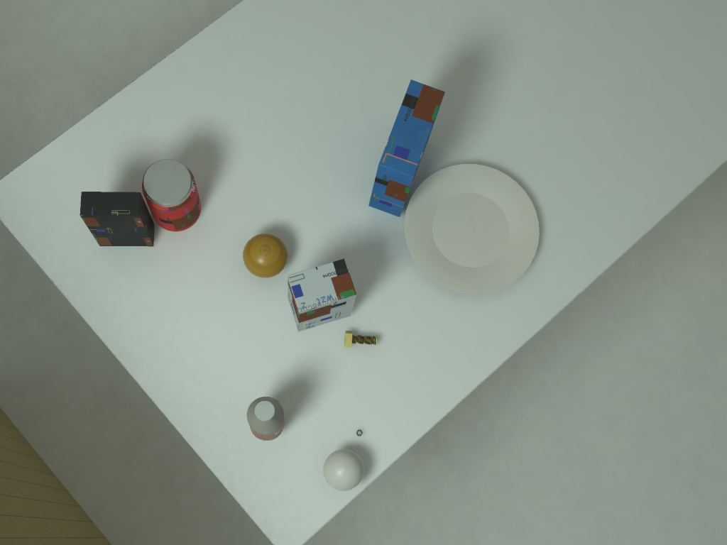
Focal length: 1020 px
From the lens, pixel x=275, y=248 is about 6 feet away.
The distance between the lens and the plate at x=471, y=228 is 6 feet.
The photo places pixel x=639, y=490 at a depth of 9 feet.
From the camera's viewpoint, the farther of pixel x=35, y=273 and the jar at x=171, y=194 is pixel x=35, y=273.
